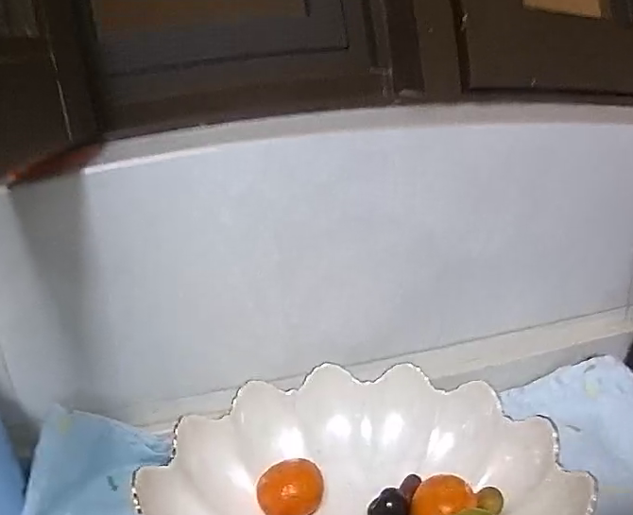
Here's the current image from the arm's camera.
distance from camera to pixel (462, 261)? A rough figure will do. 0.47 m.
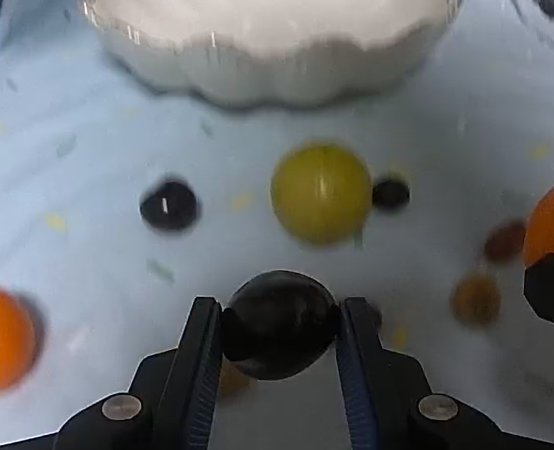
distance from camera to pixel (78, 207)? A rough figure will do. 0.26 m.
